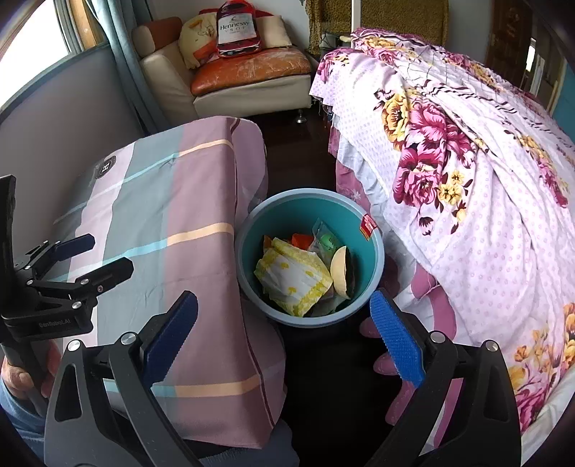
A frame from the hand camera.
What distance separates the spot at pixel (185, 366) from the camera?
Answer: 20.6 cm.
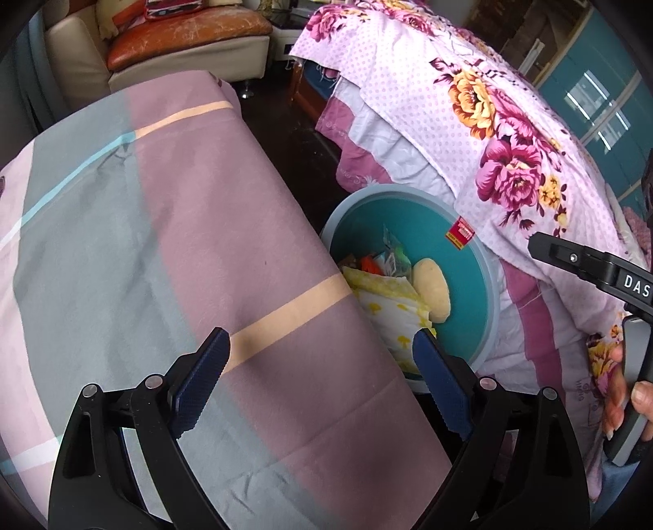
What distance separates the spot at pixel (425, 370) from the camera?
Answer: 9.6 cm.
